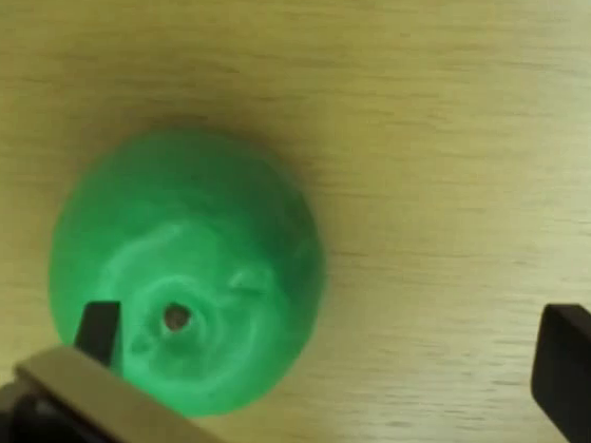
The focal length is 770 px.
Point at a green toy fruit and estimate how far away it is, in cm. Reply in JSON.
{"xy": [185, 241], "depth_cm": 18.5}
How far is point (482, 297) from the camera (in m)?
0.252
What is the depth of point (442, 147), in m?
0.239
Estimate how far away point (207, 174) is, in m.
0.193
